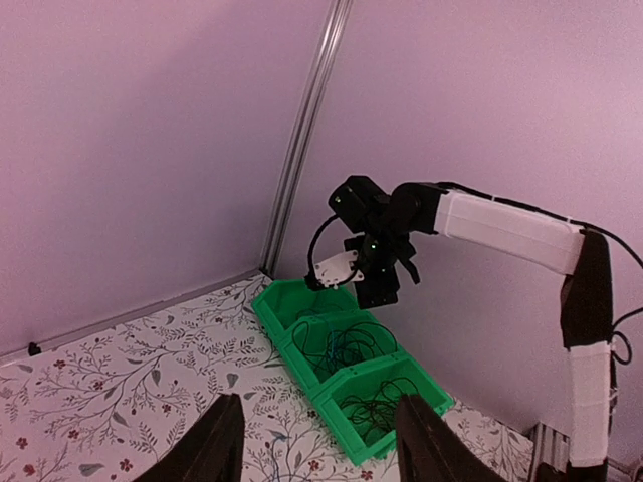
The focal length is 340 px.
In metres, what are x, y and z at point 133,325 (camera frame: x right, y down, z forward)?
(-0.318, 0.153, 0.516)

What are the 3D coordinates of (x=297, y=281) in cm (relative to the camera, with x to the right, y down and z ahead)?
(-4.1, 8.8, 66.6)

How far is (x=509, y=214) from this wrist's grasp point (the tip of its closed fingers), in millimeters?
337

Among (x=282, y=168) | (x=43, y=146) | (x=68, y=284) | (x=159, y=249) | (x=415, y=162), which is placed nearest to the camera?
(x=43, y=146)

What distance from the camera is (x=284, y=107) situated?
26.10 inches

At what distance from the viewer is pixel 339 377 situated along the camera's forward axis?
46.2 centimetres

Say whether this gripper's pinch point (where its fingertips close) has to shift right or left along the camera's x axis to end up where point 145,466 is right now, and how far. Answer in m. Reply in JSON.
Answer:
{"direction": "left", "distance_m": 0.209}

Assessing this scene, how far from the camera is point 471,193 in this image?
1.304 feet

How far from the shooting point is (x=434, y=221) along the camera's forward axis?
15.59 inches

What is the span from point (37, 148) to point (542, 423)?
0.979 metres

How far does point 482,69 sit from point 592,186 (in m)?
0.276

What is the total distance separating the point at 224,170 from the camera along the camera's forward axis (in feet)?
2.003

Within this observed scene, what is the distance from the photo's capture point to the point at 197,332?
558 millimetres

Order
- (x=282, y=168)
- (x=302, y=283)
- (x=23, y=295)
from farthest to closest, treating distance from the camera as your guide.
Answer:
(x=282, y=168) > (x=302, y=283) > (x=23, y=295)

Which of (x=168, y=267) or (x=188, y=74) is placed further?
(x=168, y=267)

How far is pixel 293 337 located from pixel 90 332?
1.146 ft

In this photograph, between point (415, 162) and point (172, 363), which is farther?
point (415, 162)

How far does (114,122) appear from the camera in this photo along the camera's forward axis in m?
0.394

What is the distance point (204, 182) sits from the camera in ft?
1.914

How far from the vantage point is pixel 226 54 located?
48.9 cm

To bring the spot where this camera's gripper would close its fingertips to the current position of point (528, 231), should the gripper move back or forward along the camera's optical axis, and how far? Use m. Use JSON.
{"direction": "forward", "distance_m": 0.238}

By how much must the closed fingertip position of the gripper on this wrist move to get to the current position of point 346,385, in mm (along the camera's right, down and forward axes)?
(40, 166, 376)

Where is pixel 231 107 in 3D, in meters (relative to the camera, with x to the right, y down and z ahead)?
(-0.151, -0.224, 0.554)

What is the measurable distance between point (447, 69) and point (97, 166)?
596 mm

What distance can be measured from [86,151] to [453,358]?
0.736 m

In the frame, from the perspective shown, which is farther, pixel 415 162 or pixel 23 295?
pixel 415 162

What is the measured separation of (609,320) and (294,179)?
655mm
